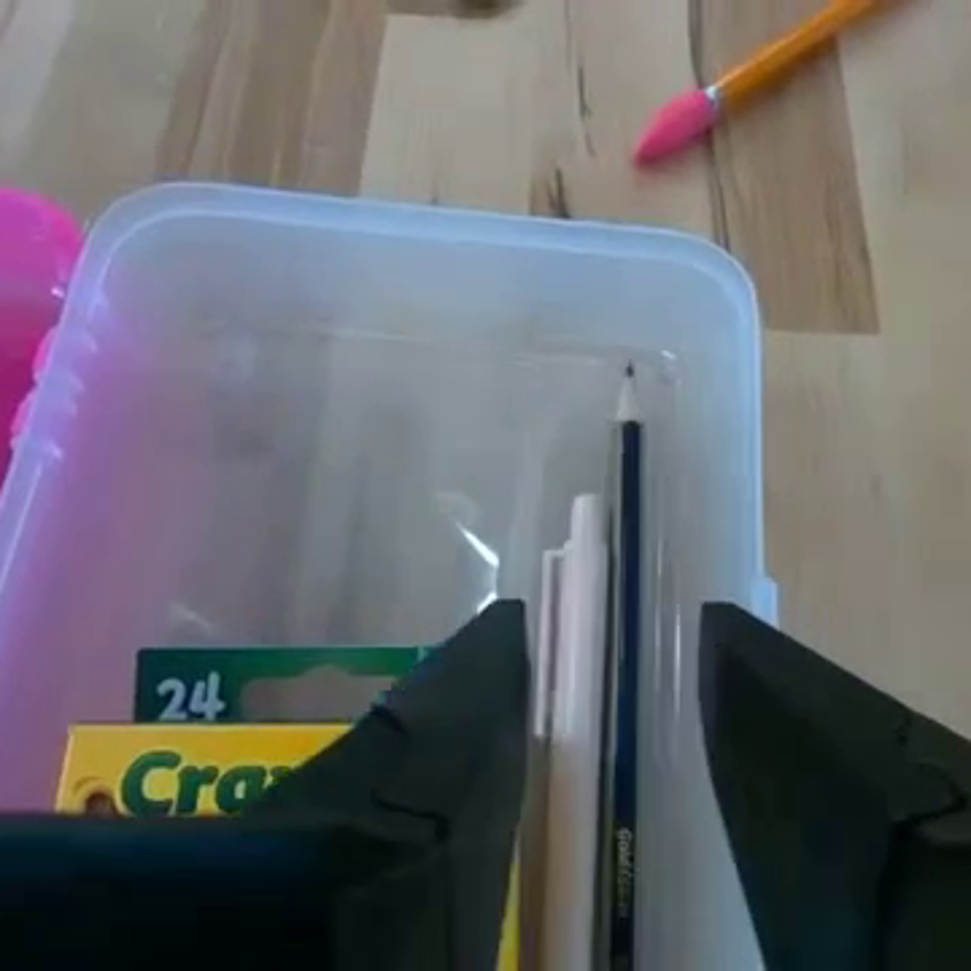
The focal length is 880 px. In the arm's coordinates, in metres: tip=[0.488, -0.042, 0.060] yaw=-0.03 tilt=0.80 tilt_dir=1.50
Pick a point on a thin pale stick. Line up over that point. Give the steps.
Thin pale stick: at (575, 648)
Going straight down, the gripper lands at: (593, 733)
Error right in the image ≈ -0.004 m
Error up in the image ≈ 0.017 m
Image right, in the arm's axes = (cos(yaw), sin(yaw)) = (cos(-0.03), sin(-0.03)) = (1.000, -0.030)
Image up, in the arm's axes = (-sin(yaw), cos(yaw)) = (0.030, 1.000)
Move = error right × image right + error up × image up = -0.004 × (1.000, -0.030) + 0.017 × (0.030, 1.000) = (-0.003, 0.017) m
Goal = tip + move = (0.488, -0.042) + (-0.003, 0.017) = (0.485, -0.025) m
Distance to move = √((-0.003)² + 0.017²) = 0.017 m
Lined up before the move (within 0.02 m)? 0.017 < 0.02, so yes
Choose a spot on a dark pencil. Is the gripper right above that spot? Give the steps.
Dark pencil: at (627, 621)
Going straight down, the gripper lands at: (593, 733)
Error right in the image ≈ 0.007 m
Error up in the image ≈ 0.022 m
Image right, in the arm's axes = (cos(yaw), sin(yaw)) = (cos(-0.03), sin(-0.03)) = (1.000, -0.030)
Image up, in the arm's axes = (-sin(yaw), cos(yaw)) = (0.030, 1.000)
Move = error right × image right + error up × image up = 0.007 × (1.000, -0.030) + 0.022 × (0.030, 1.000) = (0.008, 0.022) m
Goal = tip + move = (0.488, -0.042) + (0.008, 0.022) = (0.496, -0.020) m
Distance to move = √(0.008² + 0.022²) = 0.023 m
Lined up (within 0.02 m)? 0.023 ≥ 0.02, so no
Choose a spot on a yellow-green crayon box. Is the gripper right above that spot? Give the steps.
Yellow-green crayon box: at (219, 770)
Going straight down, the gripper lands at: (593, 733)
Error right in the image ≈ -0.060 m
Error up in the image ≈ -0.011 m
Image right, in the arm's axes = (cos(yaw), sin(yaw)) = (cos(-0.03), sin(-0.03)) = (1.000, -0.030)
Image up, in the arm's axes = (-sin(yaw), cos(yaw)) = (0.030, 1.000)
Move = error right × image right + error up × image up = -0.060 × (1.000, -0.030) + (-0.011) × (0.030, 1.000) = (-0.060, -0.009) m
Goal = tip + move = (0.488, -0.042) + (-0.060, -0.009) = (0.428, -0.051) m
Distance to move = √((-0.060)² + (-0.009)²) = 0.061 m
Lined up (within 0.02 m)? 0.061 ≥ 0.02, so no
